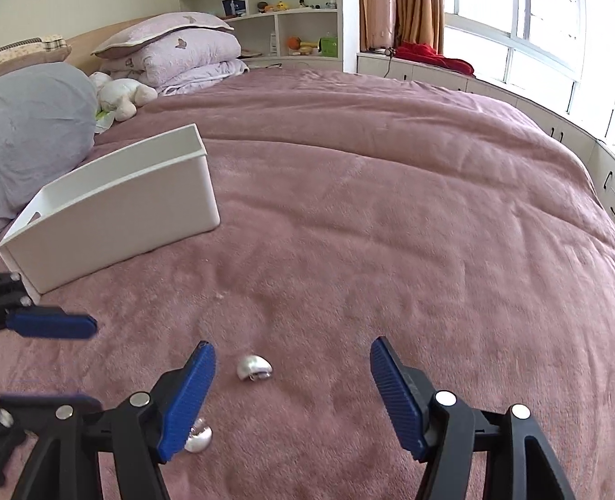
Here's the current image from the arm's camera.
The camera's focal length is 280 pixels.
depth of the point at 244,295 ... 23.8 cm
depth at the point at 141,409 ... 6.0 cm
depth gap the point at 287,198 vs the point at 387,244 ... 6.6 cm
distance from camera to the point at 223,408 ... 16.7 cm
